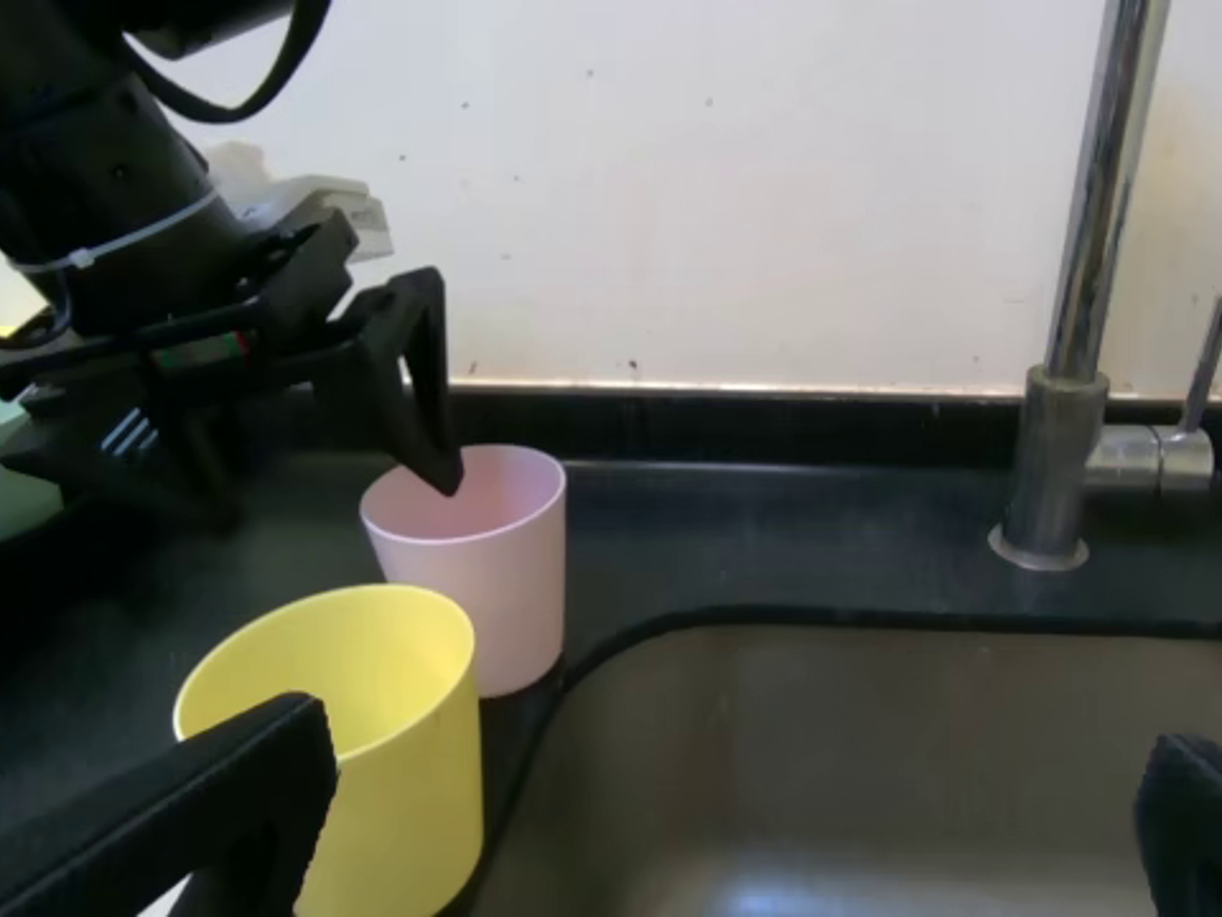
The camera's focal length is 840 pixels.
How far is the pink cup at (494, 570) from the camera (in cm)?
32.1
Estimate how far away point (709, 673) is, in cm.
40.0
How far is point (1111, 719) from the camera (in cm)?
39.6
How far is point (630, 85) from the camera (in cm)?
46.8
